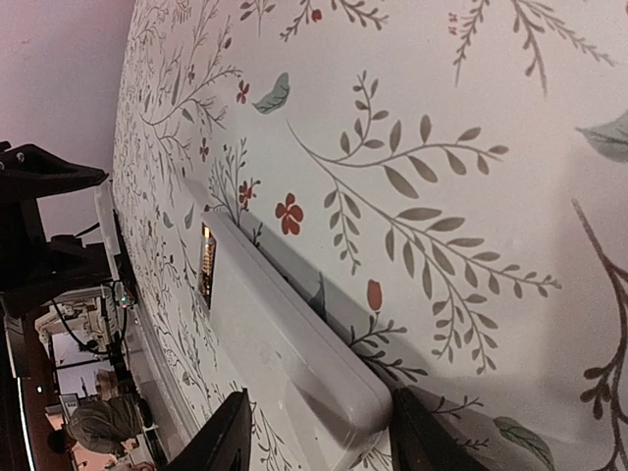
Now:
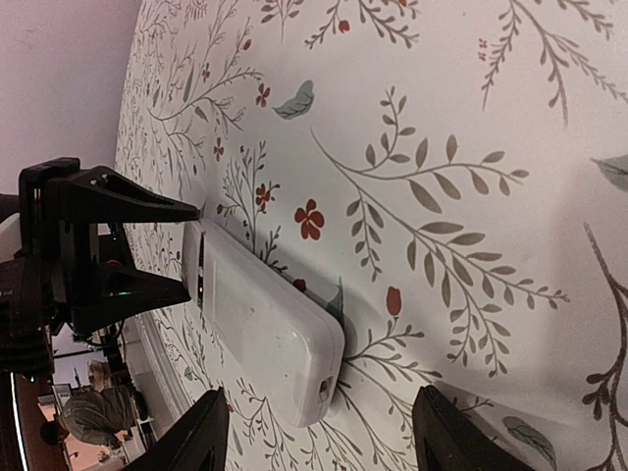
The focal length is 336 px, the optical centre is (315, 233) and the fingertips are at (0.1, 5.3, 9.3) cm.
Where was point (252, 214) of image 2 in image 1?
[236, 212]
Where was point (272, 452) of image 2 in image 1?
[266, 456]
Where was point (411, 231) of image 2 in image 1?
[388, 219]
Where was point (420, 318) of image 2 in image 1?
[402, 312]
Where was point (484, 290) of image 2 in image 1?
[467, 280]
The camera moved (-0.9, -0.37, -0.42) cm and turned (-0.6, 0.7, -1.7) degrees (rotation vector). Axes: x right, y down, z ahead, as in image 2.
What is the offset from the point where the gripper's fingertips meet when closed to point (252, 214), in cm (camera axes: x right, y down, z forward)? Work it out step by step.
Match in image 1: (236, 212)
Lens distortion: small
With the camera's turn undone = (236, 212) rotated by (0.6, -0.7, 1.7) degrees = (232, 206)
Shift in x = 232 − 252 = -20 px
Pixels from centre = 232 − 315 = -83 px
Depth = (focal length × move right − pixels from centre × move ahead) ÷ shift = (336 × (-0.9) − (-83) × (-0.42)) ÷ (-20) = (-302.4 − 34.86) ÷ (-20) = -337.26 ÷ (-20) = 16.9 cm
Right of the camera = (x − centre x) × depth ÷ focal length = (252 − 315) × 16.9 ÷ 336 = -3.2 cm
Down from the camera = (y − centre y) × depth ÷ focal length = (214 − 233) × 16.9 ÷ 336 = -1.0 cm
Offset = (right, down, depth) − fingertips = (-3.2, -1.0, 16.9) − (0.1, 5.3, 9.3) = (-3.3, -6.3, 7.6) cm
Between the fingers? no
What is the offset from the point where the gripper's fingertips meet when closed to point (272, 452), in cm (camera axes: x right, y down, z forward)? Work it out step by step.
Match in image 1: (266, 456)
Lens distortion: too large to triangulate
Depth by eye ≈ 18.2 cm
Right of the camera ≈ -2.8 cm
Down from the camera ≈ 14.0 cm
Offset = (right, down, depth) − fingertips = (-2.8, 14.0, 18.2) − (0.1, 5.3, 9.3) = (-2.9, 8.7, 8.9) cm
Between the fingers? no
